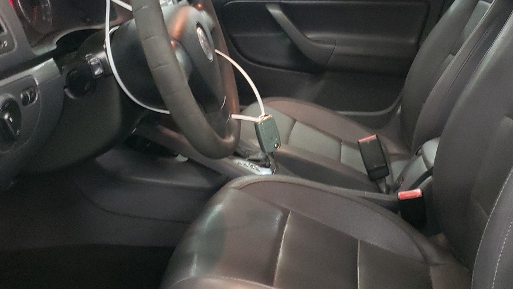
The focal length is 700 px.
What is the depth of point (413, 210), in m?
1.40
